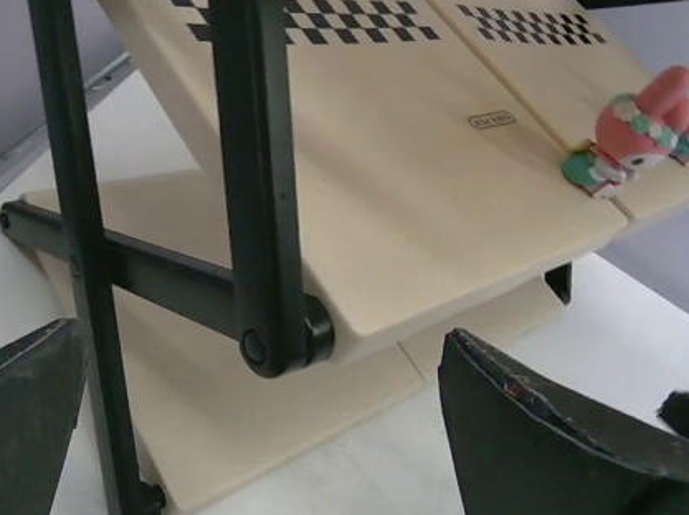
Estimate the distance from the camera to pixel [661, 439]. No need to be exact.
Answer:
9 cm
Checking: how far is pixel [354, 152] from my camera right now? No need to be exact.
Answer:
30 cm
Estimate depth: pixel [511, 479]. No need to be exact.
Answer:
11 cm
Find the distance between pixel [501, 27] and the camera. No need to be exact.
Answer:
48 cm
How far back from the lens is pixel [440, 378]? No need to be exact.
Answer:
15 cm
Estimate depth: pixel [476, 58]. No need to be exact.
Answer:
42 cm
What's the depth of pixel [359, 307] in this frame? No need to be exact.
Answer:
23 cm
